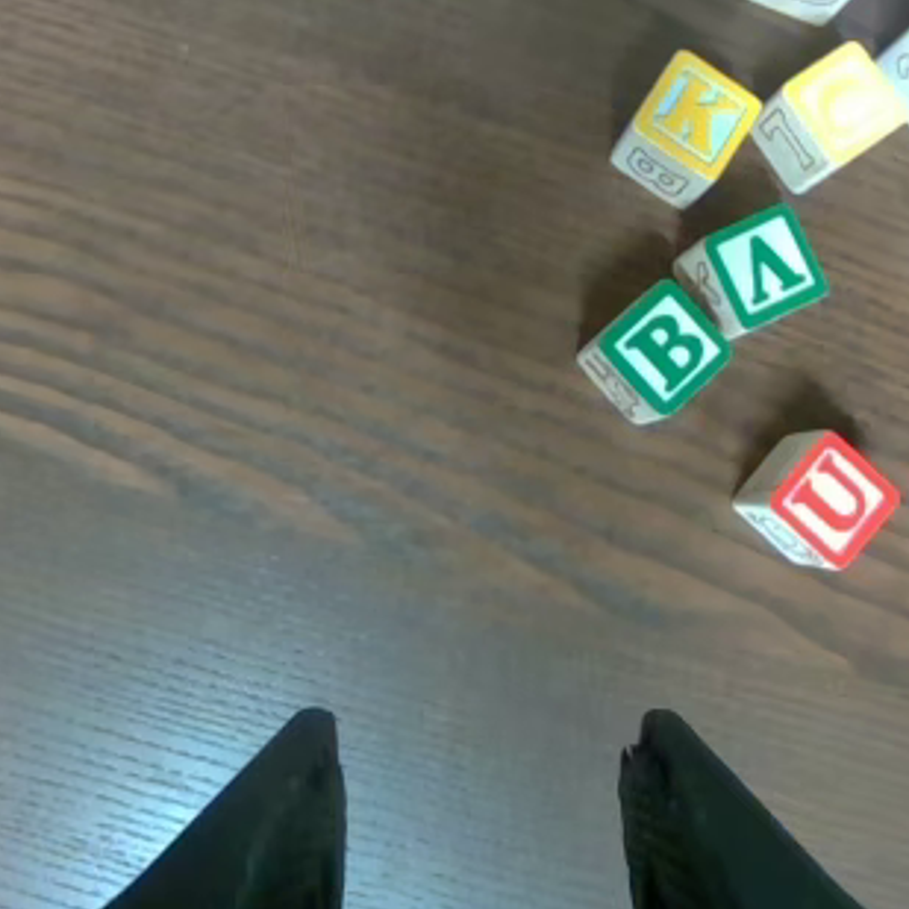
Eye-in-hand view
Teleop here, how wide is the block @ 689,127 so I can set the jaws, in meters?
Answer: 0.030 meters.
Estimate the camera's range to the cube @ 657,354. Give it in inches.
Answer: 10.8 inches.
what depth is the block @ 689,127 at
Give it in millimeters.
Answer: 280 millimeters.
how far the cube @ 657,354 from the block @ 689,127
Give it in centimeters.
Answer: 6.8 centimeters.
